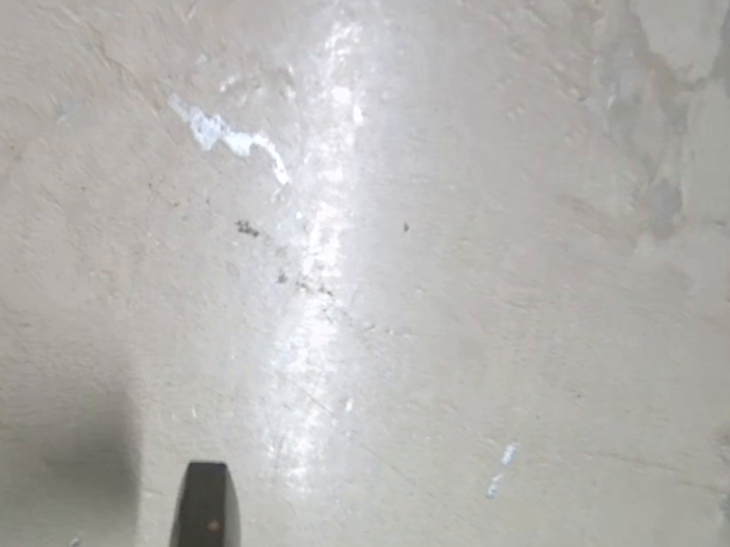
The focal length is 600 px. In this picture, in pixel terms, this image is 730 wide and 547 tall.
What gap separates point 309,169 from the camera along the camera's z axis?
132mm

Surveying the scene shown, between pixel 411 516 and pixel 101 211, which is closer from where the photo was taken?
pixel 101 211

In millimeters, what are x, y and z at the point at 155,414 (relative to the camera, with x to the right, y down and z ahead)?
(-46, 29, 125)

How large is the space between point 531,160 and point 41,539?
0.143m

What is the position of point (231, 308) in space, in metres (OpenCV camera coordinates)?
(-0.030, 0.007, 0.129)

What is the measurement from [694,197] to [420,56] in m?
0.097

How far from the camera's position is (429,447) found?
0.546 feet

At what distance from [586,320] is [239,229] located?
0.343 feet

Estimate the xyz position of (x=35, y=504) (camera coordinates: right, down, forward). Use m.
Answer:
(-0.070, 0.047, 0.114)

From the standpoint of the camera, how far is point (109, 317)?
11.5cm

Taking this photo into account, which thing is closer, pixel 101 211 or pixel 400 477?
pixel 101 211

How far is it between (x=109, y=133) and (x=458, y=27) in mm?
82

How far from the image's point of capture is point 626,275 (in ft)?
0.620

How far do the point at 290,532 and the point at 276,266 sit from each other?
0.212 ft

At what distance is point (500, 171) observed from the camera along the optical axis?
15.9 centimetres

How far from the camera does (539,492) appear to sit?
7.53 inches

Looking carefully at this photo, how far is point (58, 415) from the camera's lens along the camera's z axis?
0.372 feet

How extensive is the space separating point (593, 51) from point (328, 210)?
78 millimetres

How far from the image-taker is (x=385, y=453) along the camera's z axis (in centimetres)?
15.9

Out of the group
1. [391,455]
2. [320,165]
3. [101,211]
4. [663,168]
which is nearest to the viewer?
[101,211]

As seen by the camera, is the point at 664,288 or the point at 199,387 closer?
the point at 199,387

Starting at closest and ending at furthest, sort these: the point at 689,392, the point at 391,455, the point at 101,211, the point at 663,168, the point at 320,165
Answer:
the point at 101,211
the point at 320,165
the point at 391,455
the point at 663,168
the point at 689,392

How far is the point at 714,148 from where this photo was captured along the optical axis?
0.195m
